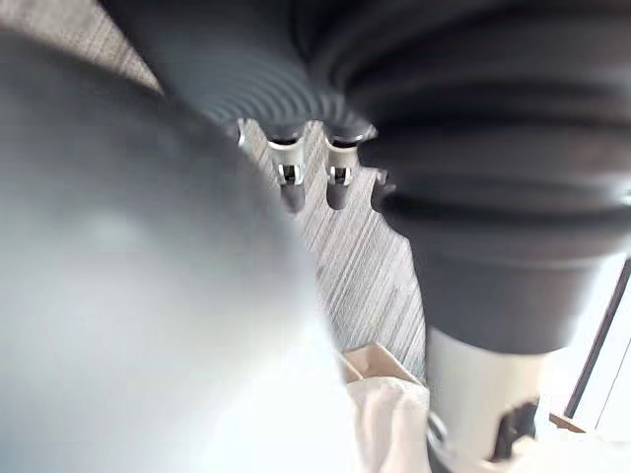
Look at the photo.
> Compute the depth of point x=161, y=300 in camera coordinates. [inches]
Approx. 2.4 in
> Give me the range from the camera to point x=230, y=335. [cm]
Approx. 7.9 cm
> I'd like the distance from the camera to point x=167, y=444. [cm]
Approx. 5.1 cm
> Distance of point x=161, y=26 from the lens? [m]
Approx. 0.064 m
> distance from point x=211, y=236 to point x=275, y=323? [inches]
Approx. 1.4 in
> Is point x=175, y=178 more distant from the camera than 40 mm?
Yes
